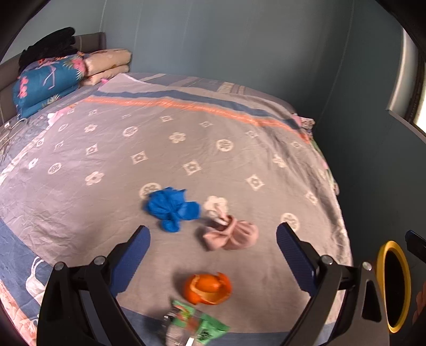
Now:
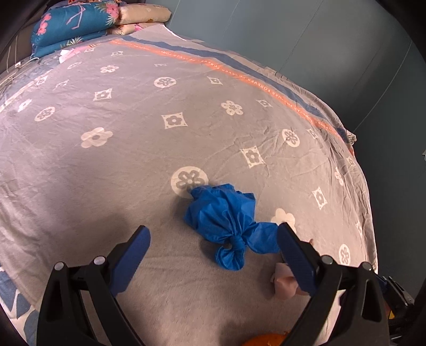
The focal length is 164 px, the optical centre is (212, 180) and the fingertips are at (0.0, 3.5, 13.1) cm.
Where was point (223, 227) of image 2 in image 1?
[163, 208]
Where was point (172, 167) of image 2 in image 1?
[139, 186]
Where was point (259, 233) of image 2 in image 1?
[185, 208]
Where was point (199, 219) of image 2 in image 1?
[150, 206]
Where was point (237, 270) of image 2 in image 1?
[176, 231]
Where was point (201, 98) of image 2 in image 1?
[155, 136]
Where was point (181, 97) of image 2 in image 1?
[141, 140]
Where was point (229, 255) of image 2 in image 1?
[169, 223]
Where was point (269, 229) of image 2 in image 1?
[190, 205]
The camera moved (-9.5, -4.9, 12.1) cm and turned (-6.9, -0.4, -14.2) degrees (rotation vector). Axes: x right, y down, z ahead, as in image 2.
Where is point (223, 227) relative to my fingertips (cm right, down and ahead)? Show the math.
Same point in image 1: (163, 208)
Lens distortion: too large to triangulate
Depth ≈ 14.3 cm
Right of the camera = (x - centre x) × depth / focal length = (223 - 212) × 14.3 / 164 = 1.0 cm
Down from the camera = (y - centre y) × depth / focal length = (227 - 180) × 14.3 / 164 = 4.1 cm
Offset = (right, down, depth) - fingertips = (1.0, 4.1, 14.3) - (0.0, 3.5, 13.1) = (1.0, 0.6, 1.2) cm
Is that point where the fingertips would close? maybe
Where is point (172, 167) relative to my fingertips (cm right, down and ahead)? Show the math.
Same point in image 1: (139, 186)
Lens distortion: too large to triangulate
Depth ≈ 19.6 cm
Right of the camera ≈ -5.0 cm
Down from the camera ≈ -1.6 cm
Offset = (right, down, depth) - fingertips = (-5.0, -1.6, 19.6) - (0.0, 3.5, 13.1) = (-5.0, -5.1, 6.5) cm
Is that point where the fingertips would close? no
